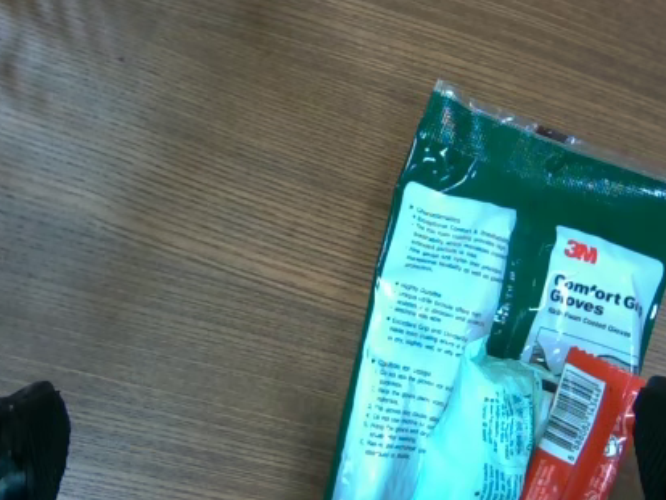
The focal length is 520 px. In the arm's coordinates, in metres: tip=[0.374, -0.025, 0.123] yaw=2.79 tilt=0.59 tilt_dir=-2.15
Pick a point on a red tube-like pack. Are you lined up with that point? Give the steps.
Red tube-like pack: at (589, 433)
Where the gripper would land: (315, 339)
Offset right in the picture ≈ 0.095 m
Offset up in the picture ≈ -0.029 m
Picture right, in the arm's axes = (cos(yaw), sin(yaw)) = (cos(2.79), sin(2.79)) = (-0.939, 0.344)
Picture up, in the arm's axes = (-sin(yaw), cos(yaw)) = (-0.344, -0.939)
Move = offset right × picture right + offset up × picture up = 0.095 × (-0.939, 0.344) + (-0.029) × (-0.344, -0.939) = (-0.079, 0.060) m
New position = tip + move = (0.374, -0.025) + (-0.079, 0.060) = (0.295, 0.035) m
Length of the move = √((-0.079)² + 0.060²) = 0.099 m
Lined up (within 0.02 m)? 0.099 ≥ 0.02, so no
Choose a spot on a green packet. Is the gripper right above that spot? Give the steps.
Green packet: at (528, 251)
Where the gripper would land: (315, 339)
Offset right in the picture ≈ 0.092 m
Offset up in the picture ≈ 0.038 m
Picture right, in the arm's axes = (cos(yaw), sin(yaw)) = (cos(2.79), sin(2.79)) = (-0.939, 0.344)
Picture up, in the arm's axes = (-sin(yaw), cos(yaw)) = (-0.344, -0.939)
Move = offset right × picture right + offset up × picture up = 0.092 × (-0.939, 0.344) + 0.038 × (-0.344, -0.939) = (-0.099, -0.004) m
New position = tip + move = (0.374, -0.025) + (-0.099, -0.004) = (0.275, -0.029) m
Length of the move = √((-0.099)² + (-0.004)²) = 0.099 m
Lined up (within 0.02 m)? 0.099 ≥ 0.02, so no
